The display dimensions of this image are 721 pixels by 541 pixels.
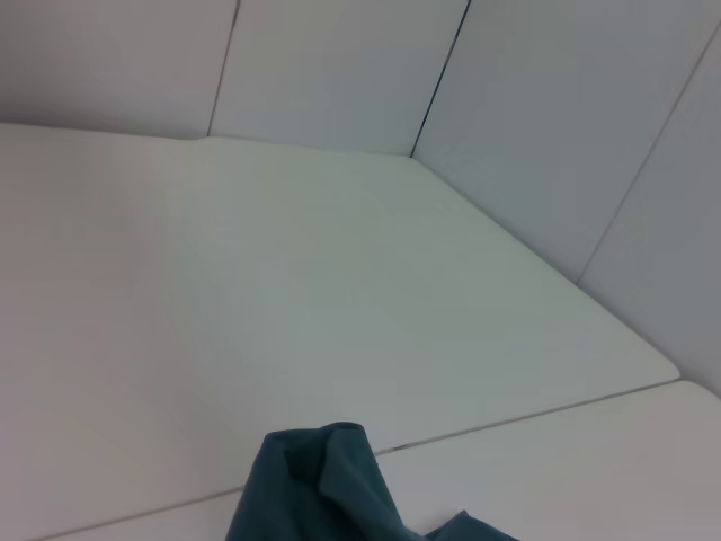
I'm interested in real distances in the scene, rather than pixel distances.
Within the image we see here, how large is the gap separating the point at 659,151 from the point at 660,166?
19mm

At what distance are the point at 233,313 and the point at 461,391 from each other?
22.7 cm

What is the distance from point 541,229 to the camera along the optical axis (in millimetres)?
1016

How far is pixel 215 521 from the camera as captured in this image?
1.440ft

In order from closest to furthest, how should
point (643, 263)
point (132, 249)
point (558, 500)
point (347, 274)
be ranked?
point (558, 500) → point (132, 249) → point (347, 274) → point (643, 263)

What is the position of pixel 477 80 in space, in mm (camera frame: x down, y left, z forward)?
(-309, -196, 1093)

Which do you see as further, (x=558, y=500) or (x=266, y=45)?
(x=266, y=45)

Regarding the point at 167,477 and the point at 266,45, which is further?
the point at 266,45

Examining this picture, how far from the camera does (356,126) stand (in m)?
1.111

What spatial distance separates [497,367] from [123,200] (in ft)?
1.432

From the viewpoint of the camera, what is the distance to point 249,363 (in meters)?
0.582

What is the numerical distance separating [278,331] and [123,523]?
25.0cm

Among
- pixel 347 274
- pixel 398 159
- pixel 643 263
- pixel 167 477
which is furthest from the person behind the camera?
pixel 398 159

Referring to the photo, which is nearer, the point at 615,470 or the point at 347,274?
the point at 615,470

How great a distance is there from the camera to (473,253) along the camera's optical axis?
0.946 meters

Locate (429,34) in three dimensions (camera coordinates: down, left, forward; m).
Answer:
(-0.379, -0.120, 1.086)

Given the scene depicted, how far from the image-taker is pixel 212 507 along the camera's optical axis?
1.465 ft

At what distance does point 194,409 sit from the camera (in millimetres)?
515

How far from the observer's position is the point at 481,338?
75.0cm

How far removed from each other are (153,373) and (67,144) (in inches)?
15.86

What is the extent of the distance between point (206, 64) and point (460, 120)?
0.425m

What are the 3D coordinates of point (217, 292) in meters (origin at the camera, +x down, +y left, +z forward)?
(0.017, 0.130, 0.657)

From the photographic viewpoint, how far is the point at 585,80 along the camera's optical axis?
95.0 centimetres
